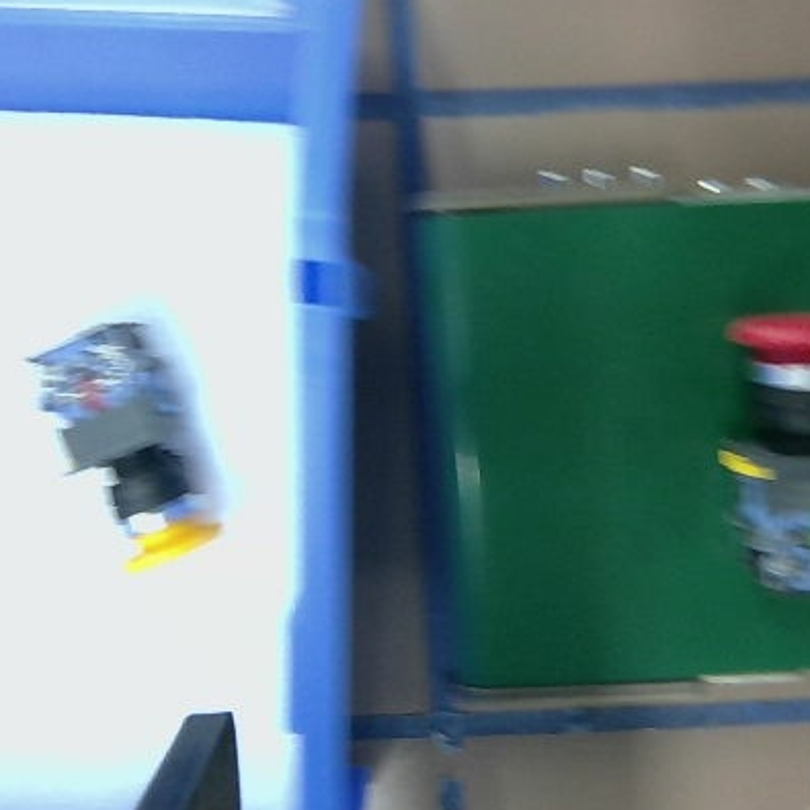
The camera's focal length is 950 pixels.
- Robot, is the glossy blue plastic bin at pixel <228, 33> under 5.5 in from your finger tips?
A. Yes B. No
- B. No
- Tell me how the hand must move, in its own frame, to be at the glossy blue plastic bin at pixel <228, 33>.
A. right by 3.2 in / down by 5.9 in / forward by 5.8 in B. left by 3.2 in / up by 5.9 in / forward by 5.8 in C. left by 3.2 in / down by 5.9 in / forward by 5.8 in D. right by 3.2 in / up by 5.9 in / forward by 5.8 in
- B. left by 3.2 in / up by 5.9 in / forward by 5.8 in
